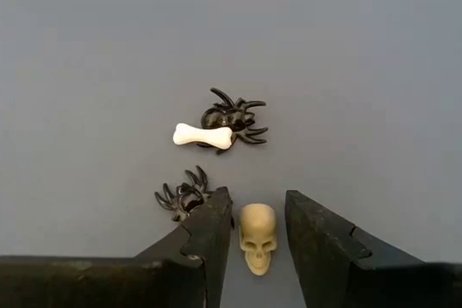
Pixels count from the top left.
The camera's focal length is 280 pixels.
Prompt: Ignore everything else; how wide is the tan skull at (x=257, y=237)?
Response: 0.5 inches

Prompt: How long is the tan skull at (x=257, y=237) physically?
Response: 1.0 inches

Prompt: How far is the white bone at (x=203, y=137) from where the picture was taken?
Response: 4.6 inches

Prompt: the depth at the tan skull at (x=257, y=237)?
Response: 4.0 inches

